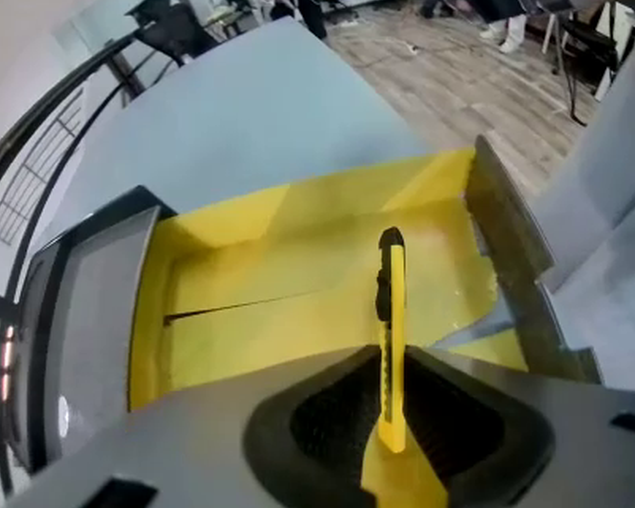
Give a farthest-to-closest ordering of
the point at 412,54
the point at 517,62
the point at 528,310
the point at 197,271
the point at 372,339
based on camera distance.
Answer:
the point at 412,54
the point at 517,62
the point at 197,271
the point at 372,339
the point at 528,310

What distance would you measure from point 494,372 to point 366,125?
0.23 meters

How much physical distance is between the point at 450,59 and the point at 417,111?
2.912 ft

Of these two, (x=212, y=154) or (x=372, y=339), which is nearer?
(x=372, y=339)

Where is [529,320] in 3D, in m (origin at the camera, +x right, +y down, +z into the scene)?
(0.093, 0.033, 0.079)

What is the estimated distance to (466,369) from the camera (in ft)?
0.22

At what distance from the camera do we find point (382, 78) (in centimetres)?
152.9

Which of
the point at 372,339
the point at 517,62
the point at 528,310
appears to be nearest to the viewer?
the point at 528,310

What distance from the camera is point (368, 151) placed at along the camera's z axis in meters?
0.20

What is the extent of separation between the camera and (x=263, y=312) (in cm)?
16.2

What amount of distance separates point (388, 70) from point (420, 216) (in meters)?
2.09

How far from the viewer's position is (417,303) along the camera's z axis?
4.72 inches

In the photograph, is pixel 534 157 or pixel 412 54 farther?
pixel 412 54

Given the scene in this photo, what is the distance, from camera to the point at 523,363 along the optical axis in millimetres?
84

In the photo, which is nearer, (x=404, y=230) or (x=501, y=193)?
(x=501, y=193)

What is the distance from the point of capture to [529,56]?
44.70 inches

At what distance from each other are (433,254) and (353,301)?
0.05 metres

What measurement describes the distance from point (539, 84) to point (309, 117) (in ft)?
6.64

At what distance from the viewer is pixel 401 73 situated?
1.49 metres

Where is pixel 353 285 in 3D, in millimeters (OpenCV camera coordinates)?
(21, 19, 140)

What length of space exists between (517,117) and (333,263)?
1.61 meters

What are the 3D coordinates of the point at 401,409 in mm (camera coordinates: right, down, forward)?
(35, 73, 97)

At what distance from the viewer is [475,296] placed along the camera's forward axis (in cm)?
10.8
